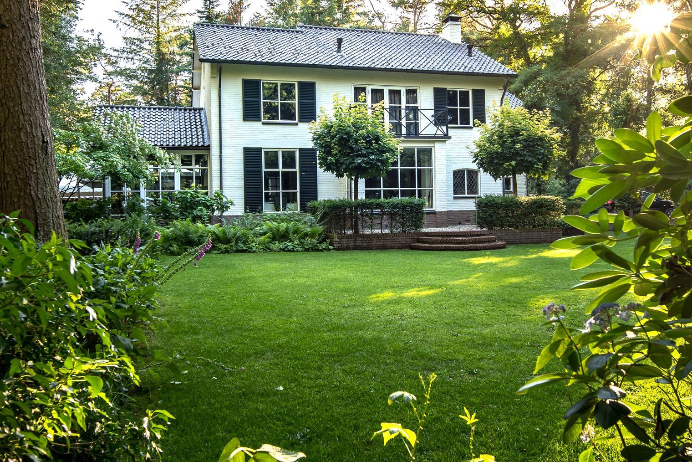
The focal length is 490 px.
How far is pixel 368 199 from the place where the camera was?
49.0 feet

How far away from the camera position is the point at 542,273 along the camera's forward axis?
8.44m

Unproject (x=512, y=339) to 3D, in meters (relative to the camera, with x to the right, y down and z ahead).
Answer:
(1.47, 0.96, 4.39)

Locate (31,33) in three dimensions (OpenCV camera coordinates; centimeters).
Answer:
(-210, -132, 322)

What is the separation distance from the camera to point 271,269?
9.25m

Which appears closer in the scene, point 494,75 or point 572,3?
point 494,75

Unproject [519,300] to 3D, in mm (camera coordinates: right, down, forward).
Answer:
(2147, 847, 6124)

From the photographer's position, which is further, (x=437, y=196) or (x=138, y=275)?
(x=437, y=196)

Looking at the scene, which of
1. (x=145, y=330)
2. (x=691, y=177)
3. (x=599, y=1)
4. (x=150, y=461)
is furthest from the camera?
(x=599, y=1)

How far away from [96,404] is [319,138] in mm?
14154

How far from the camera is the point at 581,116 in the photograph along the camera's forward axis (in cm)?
2507

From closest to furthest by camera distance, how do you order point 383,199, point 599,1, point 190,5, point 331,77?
point 383,199 → point 331,77 → point 599,1 → point 190,5

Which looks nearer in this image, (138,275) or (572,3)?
(138,275)

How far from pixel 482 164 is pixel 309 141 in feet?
20.9

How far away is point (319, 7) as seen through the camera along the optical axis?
33867mm

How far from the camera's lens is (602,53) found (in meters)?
23.3

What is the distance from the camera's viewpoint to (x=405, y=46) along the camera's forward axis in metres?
21.5

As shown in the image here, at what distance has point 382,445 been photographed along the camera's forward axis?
2.61 m

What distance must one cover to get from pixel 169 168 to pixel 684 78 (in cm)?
2331

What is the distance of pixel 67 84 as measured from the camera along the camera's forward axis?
2742 cm

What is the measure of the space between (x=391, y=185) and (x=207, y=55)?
827 cm

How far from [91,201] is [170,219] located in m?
2.21

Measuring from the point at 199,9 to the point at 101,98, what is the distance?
10160 millimetres
